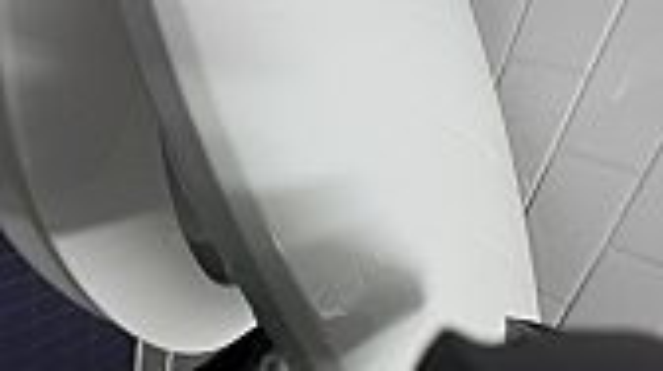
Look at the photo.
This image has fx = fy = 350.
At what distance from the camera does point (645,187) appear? 33.2 cm
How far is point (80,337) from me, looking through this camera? 72.7 cm
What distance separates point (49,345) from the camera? 68.6 cm
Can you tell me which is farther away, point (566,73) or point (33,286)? point (33,286)
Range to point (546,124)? 37.6 cm
